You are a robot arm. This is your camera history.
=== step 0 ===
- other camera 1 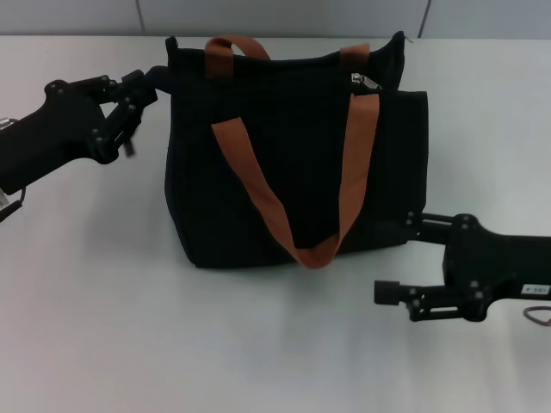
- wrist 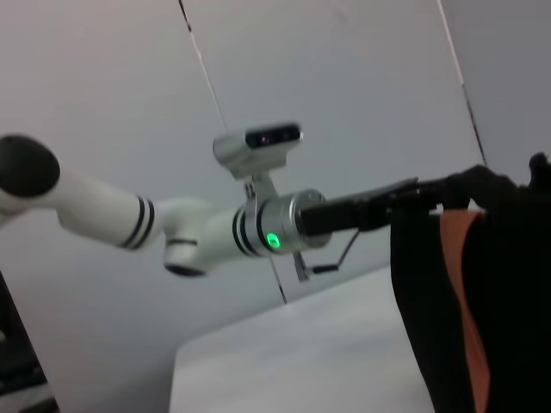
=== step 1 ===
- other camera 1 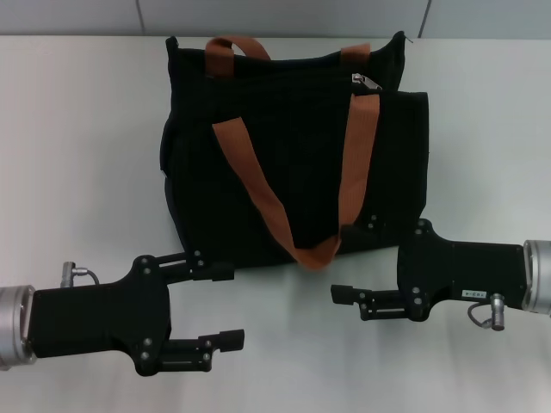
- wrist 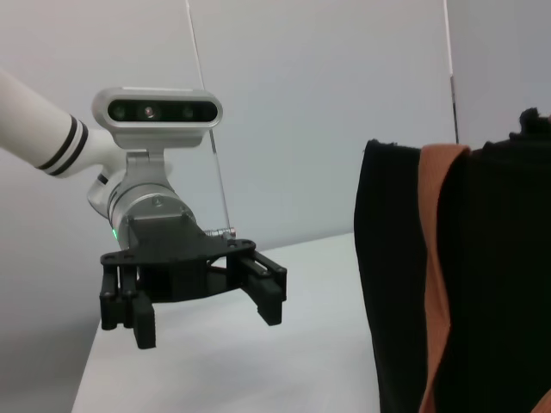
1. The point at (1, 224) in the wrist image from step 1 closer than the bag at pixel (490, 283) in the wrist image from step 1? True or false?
false
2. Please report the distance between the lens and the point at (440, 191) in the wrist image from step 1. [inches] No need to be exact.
11
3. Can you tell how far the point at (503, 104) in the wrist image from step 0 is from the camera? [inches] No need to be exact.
33
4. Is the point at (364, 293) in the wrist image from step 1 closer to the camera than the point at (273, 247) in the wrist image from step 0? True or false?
true
